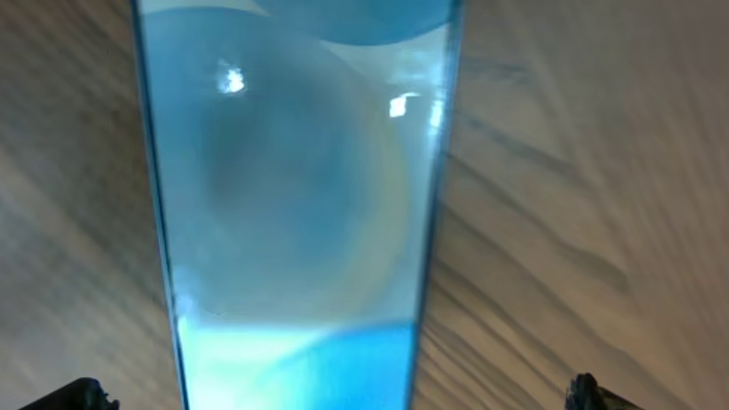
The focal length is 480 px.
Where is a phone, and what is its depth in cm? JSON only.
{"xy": [298, 59], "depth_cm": 11.2}
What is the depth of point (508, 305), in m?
0.16
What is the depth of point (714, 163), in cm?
14.5
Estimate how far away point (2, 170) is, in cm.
12.7
